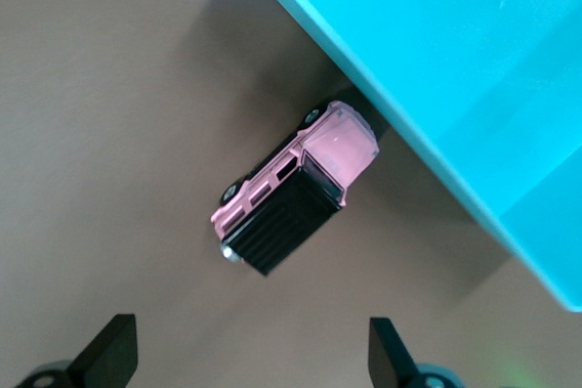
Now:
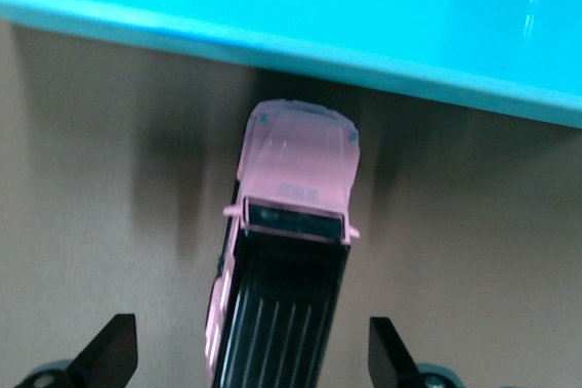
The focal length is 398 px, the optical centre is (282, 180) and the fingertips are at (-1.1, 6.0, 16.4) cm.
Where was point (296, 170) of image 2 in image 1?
[336, 151]
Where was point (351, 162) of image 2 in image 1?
[364, 165]
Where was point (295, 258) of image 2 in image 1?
[315, 196]
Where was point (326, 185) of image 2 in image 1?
[345, 169]
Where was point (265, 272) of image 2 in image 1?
[294, 195]
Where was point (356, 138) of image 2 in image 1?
[374, 155]
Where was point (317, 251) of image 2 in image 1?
[325, 201]
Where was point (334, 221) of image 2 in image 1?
[338, 190]
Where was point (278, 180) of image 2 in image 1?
[324, 151]
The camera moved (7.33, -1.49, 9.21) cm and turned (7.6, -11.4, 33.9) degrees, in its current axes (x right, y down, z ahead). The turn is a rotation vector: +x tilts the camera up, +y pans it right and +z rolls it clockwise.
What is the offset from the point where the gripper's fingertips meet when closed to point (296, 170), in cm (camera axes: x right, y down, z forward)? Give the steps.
Same point in image 1: (336, 151)
Lens distortion: small
Corrected for the turn = (336, 151) rotated by (-7.6, 11.4, -33.9) degrees = (403, 151)
Disparity in x = 403 - 296 = 107 px
Pixels from centre = 403 - 282 = 121 px
Depth = (focal length * move right - pixels from centre * move ahead) / disparity = (398 * 7.33 - 121 * 9.21) / 107 = (2917.34 - 1114.41) / 107 = 1802.93 / 107 = 16.8 cm
Right of the camera = (x - centre x) * depth / focal length = (296 - 282) * 16.8 / 398 = 0.6 cm
Down from the camera = (y - centre y) * depth / focal length = (170 - 180) * 16.8 / 398 = -0.4 cm
From the fingertips = (right, down, depth) - fingertips = (0.6, -0.4, 16.8) - (-1.1, 6.0, 16.4) = (1.7, -6.4, 0.4) cm
Between the fingers? no
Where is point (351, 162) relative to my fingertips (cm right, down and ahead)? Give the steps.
Same point in image 1: (364, 165)
Lens distortion: small
Corrected for the turn = (364, 165) rotated by (-7.6, 11.4, -33.9) degrees = (437, 146)
Disparity in x = 437 - 351 = 86 px
Pixels from centre = 437 - 282 = 155 px
Depth = (focal length * move right - pixels from centre * move ahead) / disparity = (398 * 7.33 - 155 * 9.21) / 86 = (2917.34 - 1427.55) / 86 = 1489.79 / 86 = 17.3 cm
Right of the camera = (x - centre x) * depth / focal length = (351 - 282) * 17.3 / 398 = 3.0 cm
Down from the camera = (y - centre y) * depth / focal length = (162 - 180) * 17.3 / 398 = -0.8 cm
From the fingertips = (right, down, depth) - fingertips = (3.0, -0.8, 17.3) - (-1.1, 6.0, 16.4) = (4.1, -6.8, 0.9) cm
Between the fingers? no
